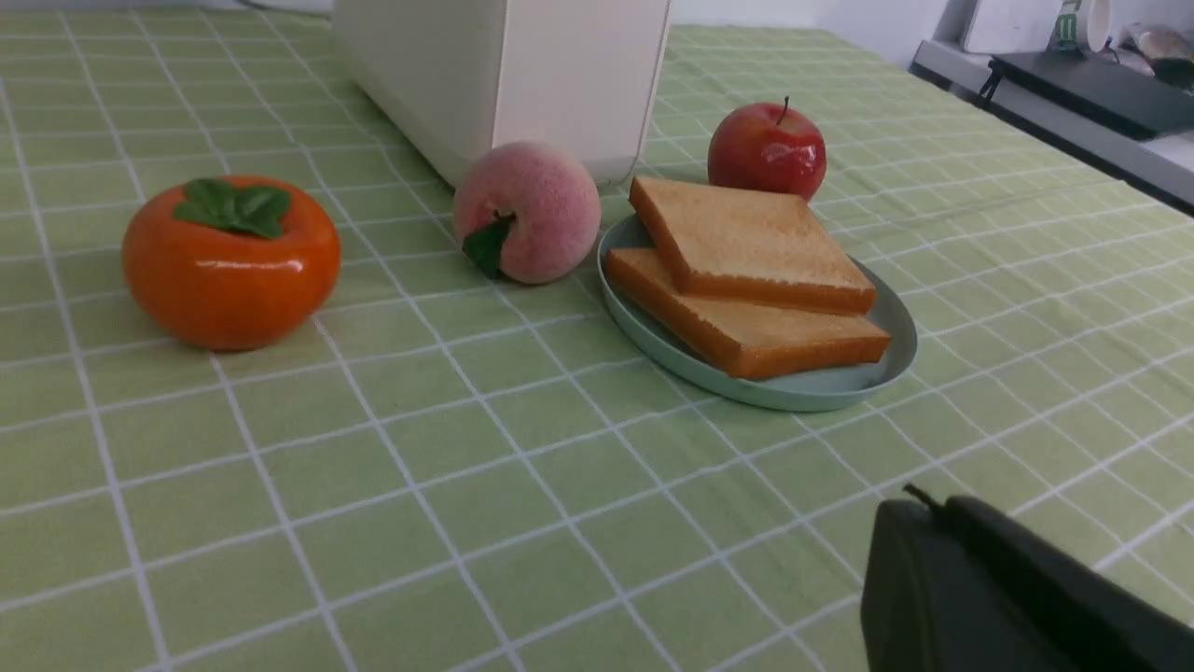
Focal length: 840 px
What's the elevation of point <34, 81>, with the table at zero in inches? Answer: About 0.0 inches.
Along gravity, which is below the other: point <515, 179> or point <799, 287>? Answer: Point <799, 287>.
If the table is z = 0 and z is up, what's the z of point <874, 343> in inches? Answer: About 0.9 inches.
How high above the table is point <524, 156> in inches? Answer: About 2.6 inches.
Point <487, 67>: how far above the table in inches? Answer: About 3.6 inches.
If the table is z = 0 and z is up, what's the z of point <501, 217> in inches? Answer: About 1.6 inches.
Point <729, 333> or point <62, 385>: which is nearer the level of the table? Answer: Point <62, 385>.
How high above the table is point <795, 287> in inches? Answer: About 1.5 inches.
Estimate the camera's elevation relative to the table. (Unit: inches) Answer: About 9.4 inches.
